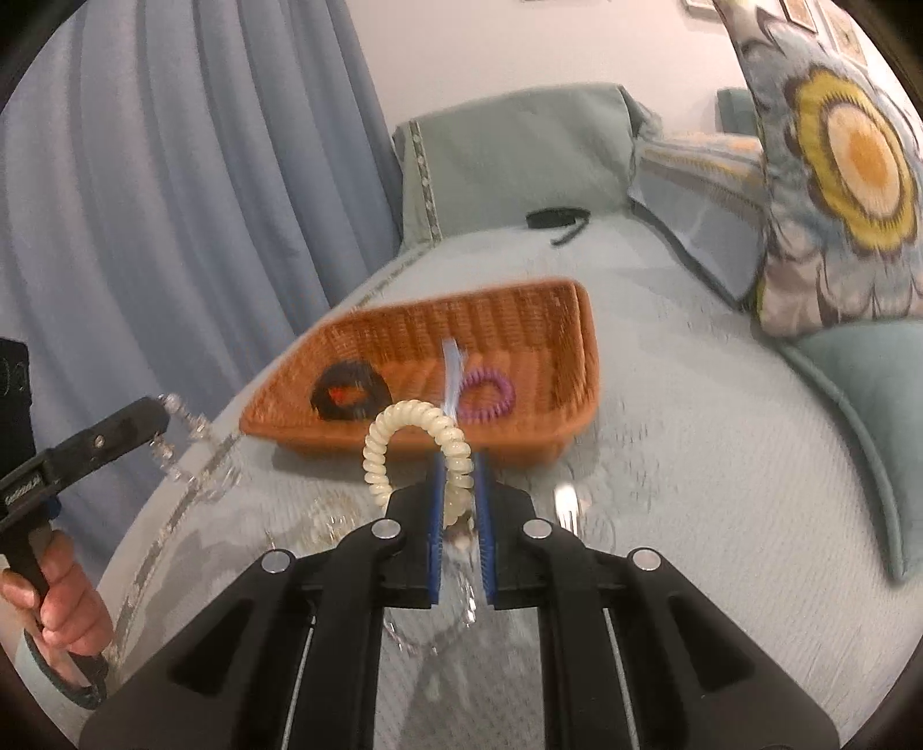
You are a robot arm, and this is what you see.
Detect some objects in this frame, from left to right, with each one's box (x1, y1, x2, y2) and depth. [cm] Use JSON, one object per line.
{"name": "brown wicker basket", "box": [240, 279, 599, 465], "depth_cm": 32.9}
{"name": "black hair tie", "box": [310, 360, 392, 421], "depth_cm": 25.2}
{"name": "silver chain bracelet", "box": [383, 545, 477, 656], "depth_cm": 14.8}
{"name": "teal pillow", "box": [395, 84, 656, 247], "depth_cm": 98.9}
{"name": "purple spiral hair tie", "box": [457, 368, 515, 422], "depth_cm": 29.1}
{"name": "black hair tie", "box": [527, 207, 591, 247], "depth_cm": 88.7}

